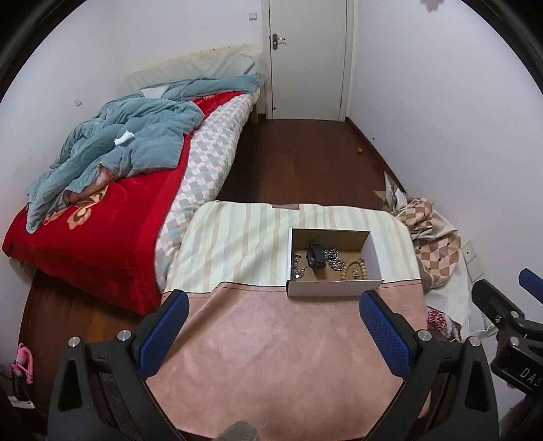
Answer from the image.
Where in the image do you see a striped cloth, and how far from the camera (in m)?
[238, 237], 0.490 metres

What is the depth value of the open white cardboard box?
0.361 metres

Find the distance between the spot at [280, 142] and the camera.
1.770 metres

